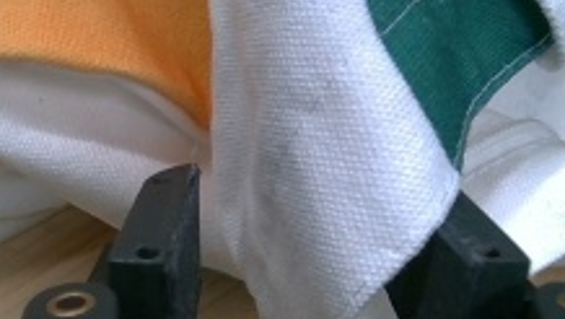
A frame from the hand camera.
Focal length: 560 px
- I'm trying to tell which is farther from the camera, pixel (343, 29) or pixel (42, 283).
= pixel (42, 283)
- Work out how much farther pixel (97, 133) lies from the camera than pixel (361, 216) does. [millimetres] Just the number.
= 44
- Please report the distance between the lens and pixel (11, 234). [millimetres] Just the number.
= 194
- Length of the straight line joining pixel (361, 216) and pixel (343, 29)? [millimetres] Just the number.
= 29
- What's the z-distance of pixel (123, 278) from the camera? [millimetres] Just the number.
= 71
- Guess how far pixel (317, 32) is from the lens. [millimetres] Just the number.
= 90
